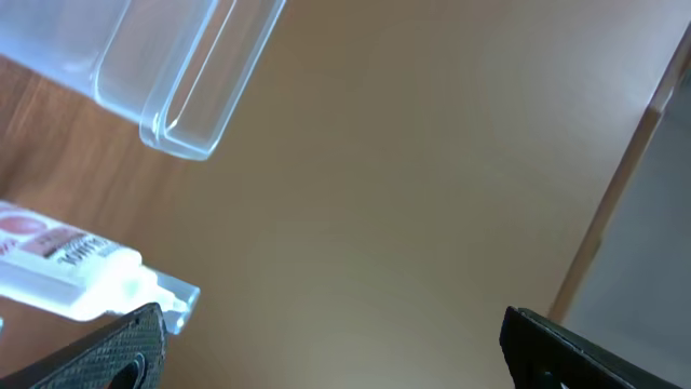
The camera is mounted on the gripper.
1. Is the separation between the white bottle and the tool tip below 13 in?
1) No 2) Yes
2)
